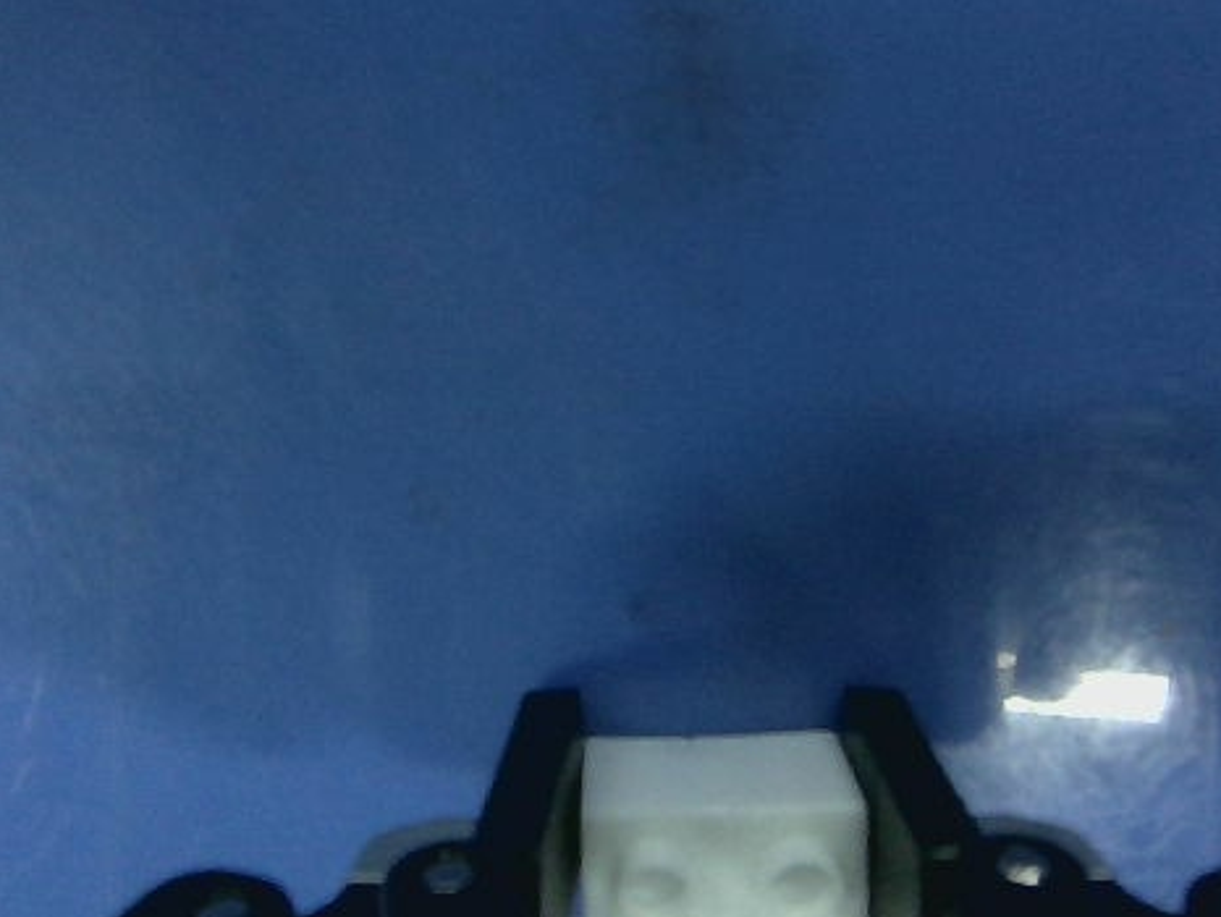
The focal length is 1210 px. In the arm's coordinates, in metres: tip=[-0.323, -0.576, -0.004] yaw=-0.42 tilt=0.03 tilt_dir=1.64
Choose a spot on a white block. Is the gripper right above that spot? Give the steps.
White block: pixel (719, 839)
Where the gripper would land: (719, 746)
Error right in the image: about -0.002 m
Error up in the image: about -0.001 m
Image right, in the arm's axes = (cos(yaw), sin(yaw)) = (cos(-0.42), sin(-0.42)) = (0.913, -0.408)
Image up, in the arm's axes = (-sin(yaw), cos(yaw)) = (0.408, 0.913)
Move = error right * image right + error up * image up = -0.002 * (0.913, -0.408) + (-0.001) * (0.408, 0.913) = (-0.002, 0.000) m
New position = tip + move = (-0.323, -0.576) + (-0.002, 0.000) = (-0.325, -0.576) m
Length of the move = sqrt((-0.002)^2 + 0.000^2) = 0.002 m
Lined up (within 0.02 m)? 0.002 < 0.02, so yes
